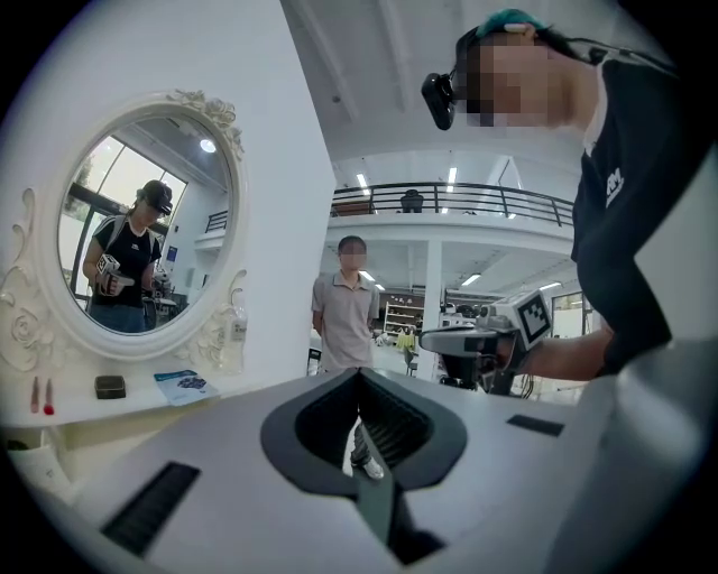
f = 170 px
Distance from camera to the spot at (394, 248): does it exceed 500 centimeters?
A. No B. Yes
A
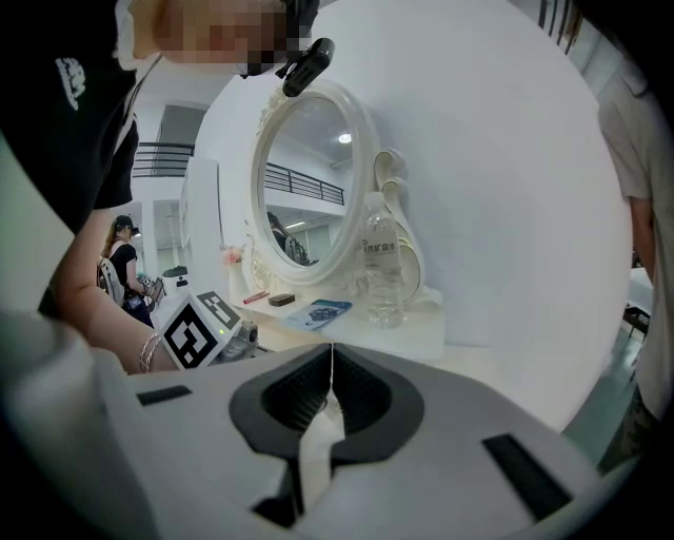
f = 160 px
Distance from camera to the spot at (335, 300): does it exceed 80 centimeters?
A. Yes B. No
B
